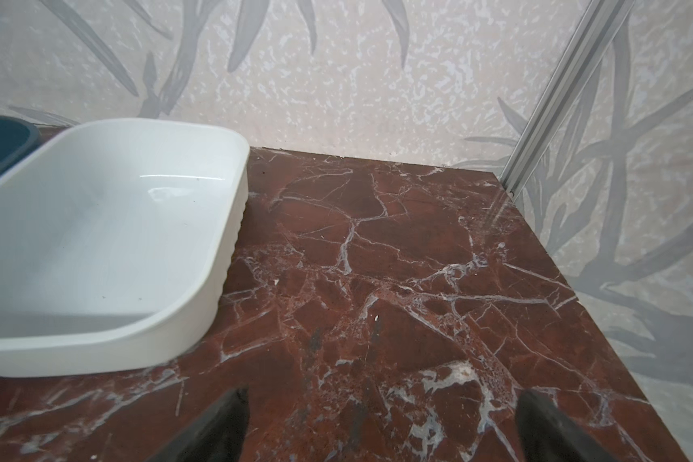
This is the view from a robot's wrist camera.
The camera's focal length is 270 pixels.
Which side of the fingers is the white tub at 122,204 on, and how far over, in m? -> Left by 0.267 m
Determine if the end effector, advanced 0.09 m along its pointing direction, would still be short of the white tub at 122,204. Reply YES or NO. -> YES
